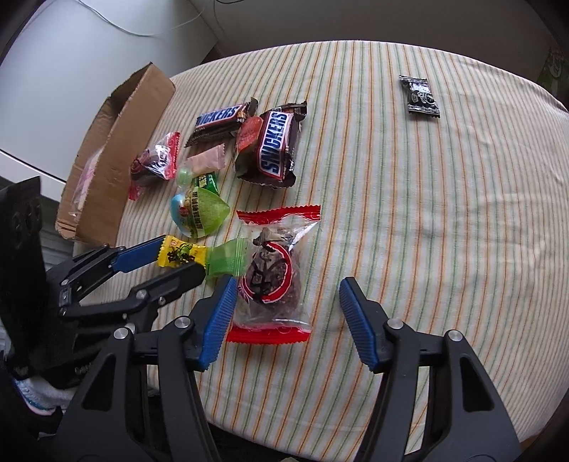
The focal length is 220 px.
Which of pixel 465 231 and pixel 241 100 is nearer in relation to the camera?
pixel 465 231

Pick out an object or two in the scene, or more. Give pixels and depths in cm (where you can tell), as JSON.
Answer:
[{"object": "red-edged clear packet", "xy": [272, 281]}, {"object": "cardboard box", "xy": [110, 174], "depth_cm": 18.2}]

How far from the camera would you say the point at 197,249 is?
151 millimetres

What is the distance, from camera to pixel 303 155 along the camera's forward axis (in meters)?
0.154

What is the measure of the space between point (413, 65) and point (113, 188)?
13.55 inches

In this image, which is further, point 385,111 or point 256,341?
point 385,111

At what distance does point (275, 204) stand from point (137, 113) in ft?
0.717

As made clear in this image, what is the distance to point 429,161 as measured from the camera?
0.122 meters

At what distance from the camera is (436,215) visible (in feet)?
0.372

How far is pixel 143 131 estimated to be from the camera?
21.5 cm

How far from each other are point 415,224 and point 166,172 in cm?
20.6

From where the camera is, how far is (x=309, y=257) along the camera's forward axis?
0.135 m

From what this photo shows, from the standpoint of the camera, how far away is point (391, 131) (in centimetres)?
13.6

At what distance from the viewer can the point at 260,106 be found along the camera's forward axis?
0.595 feet

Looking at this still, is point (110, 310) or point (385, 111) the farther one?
point (385, 111)

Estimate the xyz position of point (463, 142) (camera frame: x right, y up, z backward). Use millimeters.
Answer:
(134, 62, -114)

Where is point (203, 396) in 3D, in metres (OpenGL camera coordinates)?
(-0.067, -0.141, -0.129)

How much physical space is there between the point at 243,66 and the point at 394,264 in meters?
0.262
